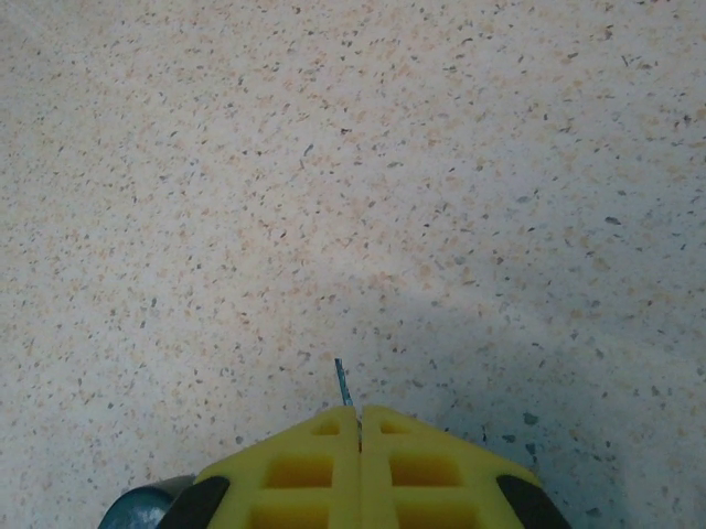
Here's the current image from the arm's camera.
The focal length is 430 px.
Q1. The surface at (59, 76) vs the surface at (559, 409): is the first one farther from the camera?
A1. Yes

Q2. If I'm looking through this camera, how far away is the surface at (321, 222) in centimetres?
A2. About 18.2 centimetres

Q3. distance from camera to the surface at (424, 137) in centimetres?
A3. About 17.4 centimetres

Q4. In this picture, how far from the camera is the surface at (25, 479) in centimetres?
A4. About 21.0 centimetres

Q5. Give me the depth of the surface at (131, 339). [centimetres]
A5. About 20.6 centimetres

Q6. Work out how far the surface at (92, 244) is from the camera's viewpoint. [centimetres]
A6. About 23.3 centimetres

